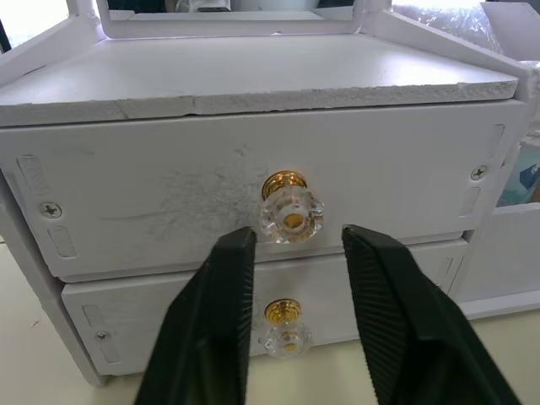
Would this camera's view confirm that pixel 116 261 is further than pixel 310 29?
No

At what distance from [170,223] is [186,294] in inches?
1.47

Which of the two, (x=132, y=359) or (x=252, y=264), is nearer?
(x=252, y=264)

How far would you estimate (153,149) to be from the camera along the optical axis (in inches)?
3.47

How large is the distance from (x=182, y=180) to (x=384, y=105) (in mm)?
60

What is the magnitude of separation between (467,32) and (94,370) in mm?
308

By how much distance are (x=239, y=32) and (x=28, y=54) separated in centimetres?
11.2

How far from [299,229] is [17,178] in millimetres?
75

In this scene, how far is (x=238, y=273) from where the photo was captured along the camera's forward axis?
6.9 centimetres

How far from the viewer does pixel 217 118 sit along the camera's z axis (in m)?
0.09

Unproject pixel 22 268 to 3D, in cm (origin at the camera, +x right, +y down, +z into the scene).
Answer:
(-7.6, 2.1, 10.2)

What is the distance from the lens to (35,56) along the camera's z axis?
0.400 ft

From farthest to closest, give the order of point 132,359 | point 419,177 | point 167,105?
point 132,359
point 419,177
point 167,105

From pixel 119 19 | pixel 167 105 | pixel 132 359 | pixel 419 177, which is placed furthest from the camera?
pixel 119 19

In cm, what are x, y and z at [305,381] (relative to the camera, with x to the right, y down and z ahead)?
(1.6, 7.5, 13.9)

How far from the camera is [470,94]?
0.10m

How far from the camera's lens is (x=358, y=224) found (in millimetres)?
111

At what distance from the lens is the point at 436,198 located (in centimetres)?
11.3

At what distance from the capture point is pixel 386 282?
66mm

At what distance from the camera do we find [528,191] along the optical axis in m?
0.15

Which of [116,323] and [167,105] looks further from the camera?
[116,323]

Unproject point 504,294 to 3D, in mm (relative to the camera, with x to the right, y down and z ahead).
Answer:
(113, 44, 157)
